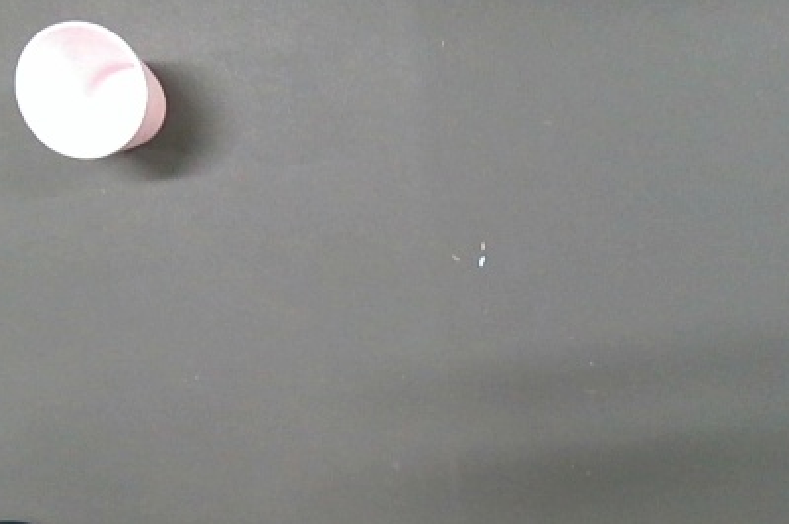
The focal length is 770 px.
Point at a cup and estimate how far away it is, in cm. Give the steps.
Position in the image: (87, 95)
Endpoints: (34, 38), (132, 146)
Apparent size = sqrt((132 - 34)^2 + (146 - 38)^2) = 146 px
True size: about 8.1 cm
Depth = focal length * true size / apparent size = 770 * 8.1 / 146 = 42.7 cm
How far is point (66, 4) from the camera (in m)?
0.507
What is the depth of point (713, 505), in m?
0.595
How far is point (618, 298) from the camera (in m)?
0.556
